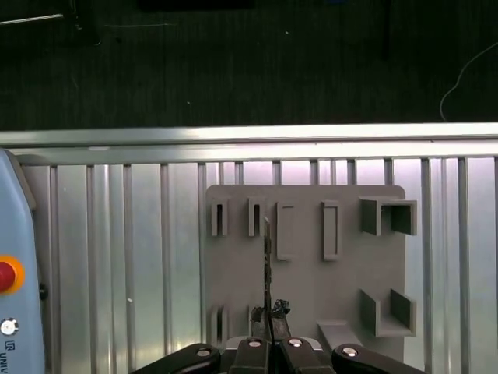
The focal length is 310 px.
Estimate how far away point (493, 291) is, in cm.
32.5
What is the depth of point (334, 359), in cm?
10.8
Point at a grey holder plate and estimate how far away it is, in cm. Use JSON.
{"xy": [338, 235], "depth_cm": 30.8}
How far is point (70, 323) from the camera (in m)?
0.33
